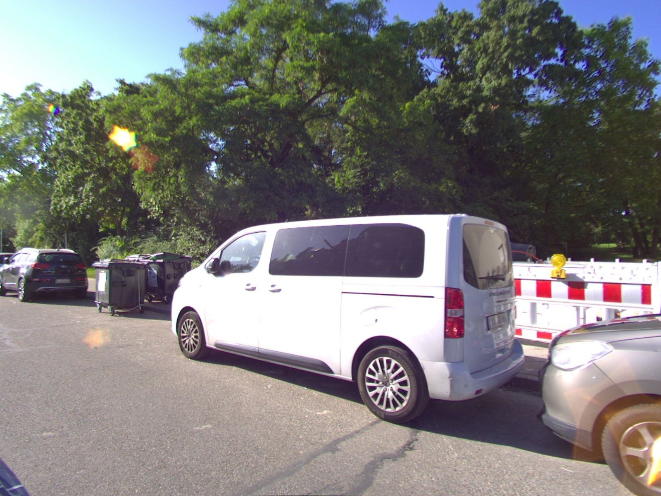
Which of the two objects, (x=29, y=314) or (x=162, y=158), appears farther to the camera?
(x=162, y=158)

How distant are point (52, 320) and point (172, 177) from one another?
5302 mm

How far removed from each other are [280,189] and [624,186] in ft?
63.0

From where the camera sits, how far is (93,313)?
33.1 feet

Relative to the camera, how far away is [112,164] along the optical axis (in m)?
18.9

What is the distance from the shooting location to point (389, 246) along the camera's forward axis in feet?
12.1

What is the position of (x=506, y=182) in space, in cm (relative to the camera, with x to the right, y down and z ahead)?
(974, -356, 2344)

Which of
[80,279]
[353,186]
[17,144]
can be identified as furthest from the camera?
[17,144]

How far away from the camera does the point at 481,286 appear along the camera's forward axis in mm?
3613

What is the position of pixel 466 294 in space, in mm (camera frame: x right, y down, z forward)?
(1123, 374, 3492)

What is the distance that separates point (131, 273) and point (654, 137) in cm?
2741

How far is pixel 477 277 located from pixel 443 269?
31 centimetres

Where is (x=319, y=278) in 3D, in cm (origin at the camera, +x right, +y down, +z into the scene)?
(-12, 31, 434)

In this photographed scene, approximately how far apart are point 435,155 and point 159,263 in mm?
12640

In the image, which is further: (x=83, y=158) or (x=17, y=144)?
(x=17, y=144)

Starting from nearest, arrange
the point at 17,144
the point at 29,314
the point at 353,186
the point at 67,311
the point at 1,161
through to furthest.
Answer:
the point at 29,314, the point at 67,311, the point at 353,186, the point at 1,161, the point at 17,144

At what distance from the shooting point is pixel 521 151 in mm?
25340

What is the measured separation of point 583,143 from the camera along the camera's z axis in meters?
21.3

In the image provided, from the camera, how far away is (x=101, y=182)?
21.9 m

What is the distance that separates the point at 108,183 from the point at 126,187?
1813 mm

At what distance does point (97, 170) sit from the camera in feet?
59.3

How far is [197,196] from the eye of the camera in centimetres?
1405
